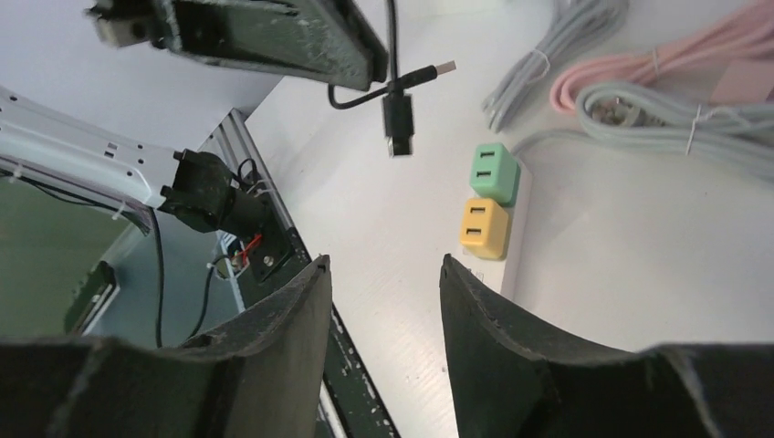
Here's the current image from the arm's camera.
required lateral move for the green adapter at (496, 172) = right
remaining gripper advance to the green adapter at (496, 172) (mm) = 143
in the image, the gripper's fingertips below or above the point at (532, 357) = above
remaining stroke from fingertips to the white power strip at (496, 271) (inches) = 4
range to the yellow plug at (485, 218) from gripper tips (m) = 0.17
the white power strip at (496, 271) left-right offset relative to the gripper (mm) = 90 right
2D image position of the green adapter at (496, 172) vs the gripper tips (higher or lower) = higher
